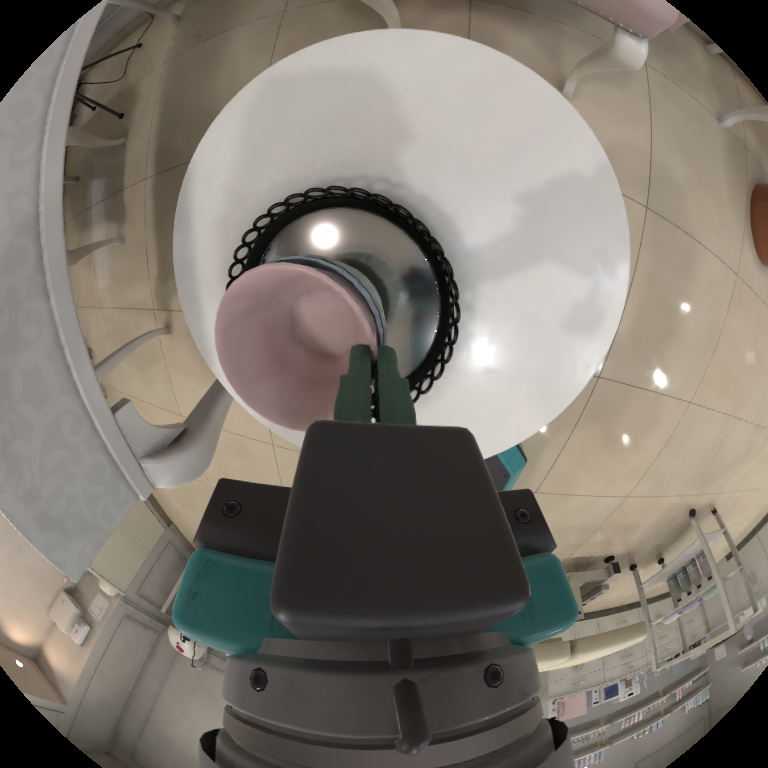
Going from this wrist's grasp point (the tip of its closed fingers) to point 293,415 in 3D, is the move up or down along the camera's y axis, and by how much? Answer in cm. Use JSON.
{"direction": "down", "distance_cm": 3.7}

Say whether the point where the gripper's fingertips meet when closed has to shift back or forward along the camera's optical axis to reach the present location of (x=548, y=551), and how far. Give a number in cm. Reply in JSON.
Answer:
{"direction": "back", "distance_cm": 11.7}

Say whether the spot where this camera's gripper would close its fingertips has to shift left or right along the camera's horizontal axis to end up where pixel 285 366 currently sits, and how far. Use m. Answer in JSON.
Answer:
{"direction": "left", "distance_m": 0.071}

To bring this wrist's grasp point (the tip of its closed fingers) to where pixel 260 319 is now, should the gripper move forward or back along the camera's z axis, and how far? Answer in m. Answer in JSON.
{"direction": "forward", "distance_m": 0.027}

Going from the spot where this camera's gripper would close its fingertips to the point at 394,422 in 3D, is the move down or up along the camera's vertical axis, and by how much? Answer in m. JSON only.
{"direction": "down", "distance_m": 0.029}

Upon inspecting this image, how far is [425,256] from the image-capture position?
0.687 feet

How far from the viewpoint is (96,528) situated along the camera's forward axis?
0.197 m

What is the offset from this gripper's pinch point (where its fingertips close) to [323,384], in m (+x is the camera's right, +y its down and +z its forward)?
(-0.040, 0.016, 0.049)

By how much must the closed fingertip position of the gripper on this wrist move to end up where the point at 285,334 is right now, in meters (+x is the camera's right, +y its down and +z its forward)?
(-0.071, -0.024, 0.049)

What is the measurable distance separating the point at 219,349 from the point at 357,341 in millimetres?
100

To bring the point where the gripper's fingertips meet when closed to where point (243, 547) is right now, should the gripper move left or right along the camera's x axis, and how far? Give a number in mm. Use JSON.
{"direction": "left", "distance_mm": 21}

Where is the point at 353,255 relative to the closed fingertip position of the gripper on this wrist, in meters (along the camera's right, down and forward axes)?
(-0.018, -0.090, 0.050)

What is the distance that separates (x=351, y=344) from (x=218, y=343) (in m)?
0.098

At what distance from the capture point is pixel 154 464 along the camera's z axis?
302 millimetres

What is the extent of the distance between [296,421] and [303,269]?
103 mm

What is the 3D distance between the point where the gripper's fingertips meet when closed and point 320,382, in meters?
0.068

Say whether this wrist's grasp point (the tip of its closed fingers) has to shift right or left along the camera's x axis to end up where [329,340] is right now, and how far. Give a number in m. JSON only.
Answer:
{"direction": "left", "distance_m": 0.036}

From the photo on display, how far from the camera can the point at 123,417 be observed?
0.848 ft

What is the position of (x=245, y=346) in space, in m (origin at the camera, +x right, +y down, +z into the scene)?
(-0.099, -0.027, 0.188)

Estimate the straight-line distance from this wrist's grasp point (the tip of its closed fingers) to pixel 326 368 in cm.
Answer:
6.7
